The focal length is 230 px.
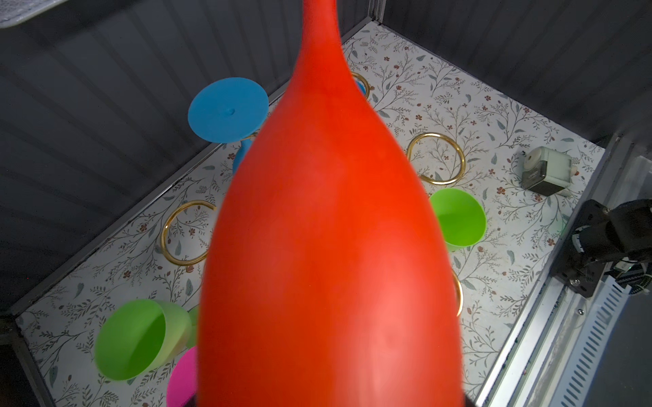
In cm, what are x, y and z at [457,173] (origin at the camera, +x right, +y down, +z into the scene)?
(30.5, -6.6, 53.1)

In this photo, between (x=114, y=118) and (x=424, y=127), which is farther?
(x=424, y=127)

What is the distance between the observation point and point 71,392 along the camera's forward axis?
0.395 m

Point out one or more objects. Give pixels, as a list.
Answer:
- gold wire rack (439, 136)
- orange plastic wine glass (328, 247)

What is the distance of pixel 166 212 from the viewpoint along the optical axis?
0.512 m

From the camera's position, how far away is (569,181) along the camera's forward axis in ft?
1.491

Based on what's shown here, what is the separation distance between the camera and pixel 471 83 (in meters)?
0.628

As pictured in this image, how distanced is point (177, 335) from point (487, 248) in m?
0.556

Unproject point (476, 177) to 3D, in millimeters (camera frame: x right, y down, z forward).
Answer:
(345, -56, 524)

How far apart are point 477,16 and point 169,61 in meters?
0.739

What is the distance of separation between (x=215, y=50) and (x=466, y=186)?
1.994 ft

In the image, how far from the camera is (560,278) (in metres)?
0.440

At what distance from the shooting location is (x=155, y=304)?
29.6 centimetres

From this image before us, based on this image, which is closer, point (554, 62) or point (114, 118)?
point (114, 118)

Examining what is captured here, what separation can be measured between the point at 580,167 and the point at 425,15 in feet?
1.821

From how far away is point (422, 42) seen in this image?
0.741m

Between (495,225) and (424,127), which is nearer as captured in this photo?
(495,225)

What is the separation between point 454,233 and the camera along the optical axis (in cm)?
36.9
